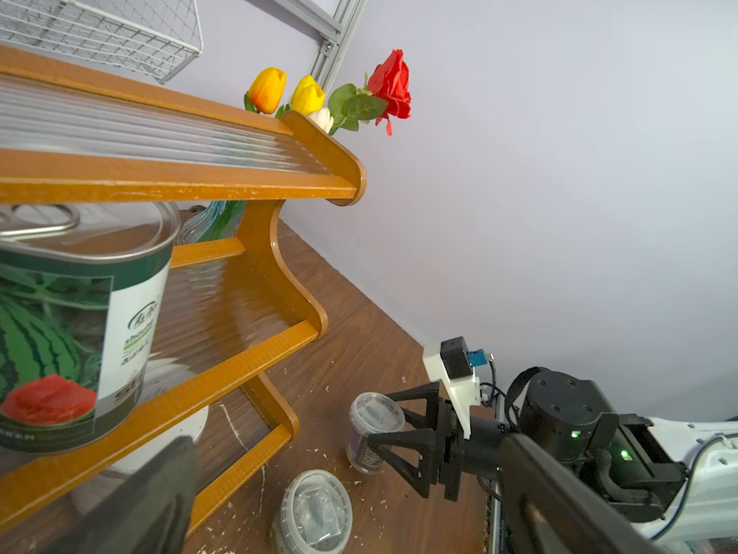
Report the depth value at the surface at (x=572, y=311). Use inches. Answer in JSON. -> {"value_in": 25.7}
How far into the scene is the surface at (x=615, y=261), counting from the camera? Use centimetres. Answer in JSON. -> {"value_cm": 61.0}
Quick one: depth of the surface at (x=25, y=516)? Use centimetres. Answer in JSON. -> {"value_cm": 13.2}
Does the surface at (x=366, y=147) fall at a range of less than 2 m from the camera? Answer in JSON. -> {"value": true}
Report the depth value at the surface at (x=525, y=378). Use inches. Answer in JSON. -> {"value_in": 12.5}
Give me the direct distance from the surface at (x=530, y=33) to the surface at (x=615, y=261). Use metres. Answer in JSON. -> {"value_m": 0.407}
